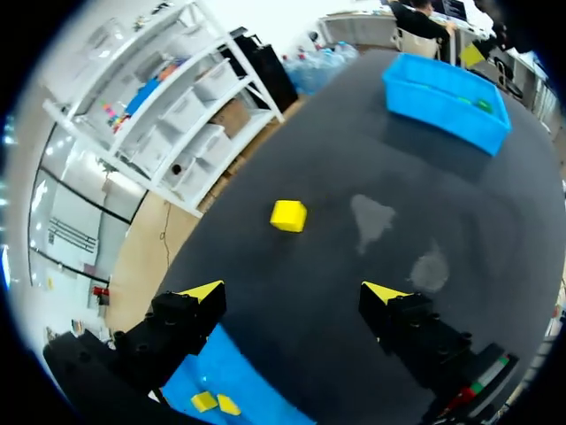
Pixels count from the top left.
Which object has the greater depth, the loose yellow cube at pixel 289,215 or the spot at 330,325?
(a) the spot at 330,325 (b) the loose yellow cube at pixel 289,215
b

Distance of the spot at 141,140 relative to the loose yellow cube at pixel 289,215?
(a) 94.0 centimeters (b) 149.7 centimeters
b

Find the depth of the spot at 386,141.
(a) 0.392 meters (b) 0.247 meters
b

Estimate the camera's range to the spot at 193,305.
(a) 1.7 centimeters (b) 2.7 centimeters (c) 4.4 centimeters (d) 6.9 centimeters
d

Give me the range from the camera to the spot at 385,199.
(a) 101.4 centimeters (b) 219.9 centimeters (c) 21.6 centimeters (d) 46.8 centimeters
c

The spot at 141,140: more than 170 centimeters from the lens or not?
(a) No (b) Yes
a

